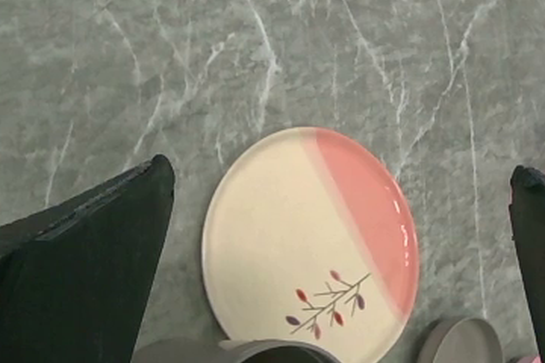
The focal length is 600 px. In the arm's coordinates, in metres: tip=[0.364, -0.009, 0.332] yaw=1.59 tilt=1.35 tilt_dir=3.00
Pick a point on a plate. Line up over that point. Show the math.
Plate: pixel (309, 227)
Spot straight below the gripper: (78, 292)
Error right in the image ≈ 0.169 m
Error up in the image ≈ 0.066 m
Image right, in the arm's axes = (cos(yaw), sin(yaw)) = (cos(1.59), sin(1.59)) = (-0.019, 1.000)
Image up, in the arm's axes = (-sin(yaw), cos(yaw)) = (-1.000, -0.019)
Move = error right · image right + error up · image up = 0.169 · (-0.019, 1.000) + 0.066 · (-1.000, -0.019) = (-0.069, 0.168) m
Target = tip + move = (0.364, -0.009) + (-0.069, 0.168) = (0.295, 0.159) m
Length of the move = √((-0.069)² + 0.168²) = 0.182 m
Lined up before the move (within 0.02 m)? 0.182 ≥ 0.02, so no
